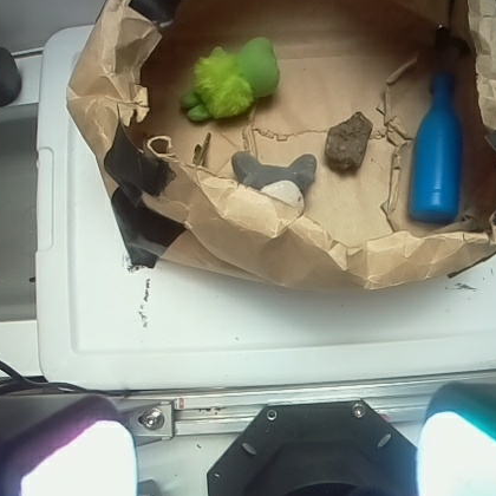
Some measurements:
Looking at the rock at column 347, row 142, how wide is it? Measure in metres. 0.029
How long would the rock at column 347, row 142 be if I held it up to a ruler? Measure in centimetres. 4.1
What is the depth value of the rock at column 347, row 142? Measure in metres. 0.276
